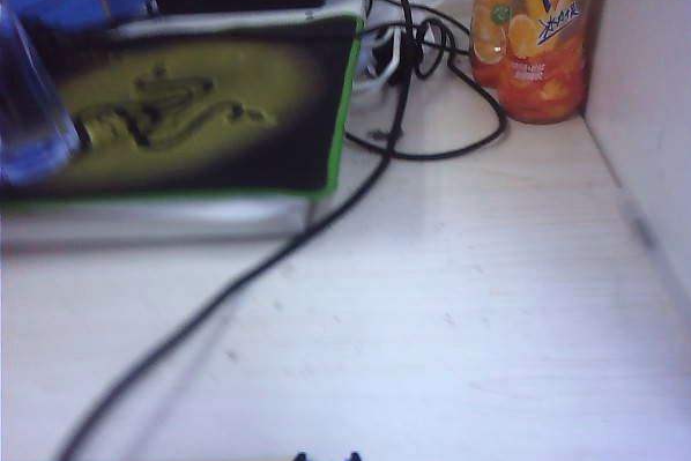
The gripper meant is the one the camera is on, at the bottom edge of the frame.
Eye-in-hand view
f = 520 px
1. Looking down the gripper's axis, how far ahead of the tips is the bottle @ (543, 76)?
33.9 cm
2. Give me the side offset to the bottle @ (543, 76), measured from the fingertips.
right 12.5 cm
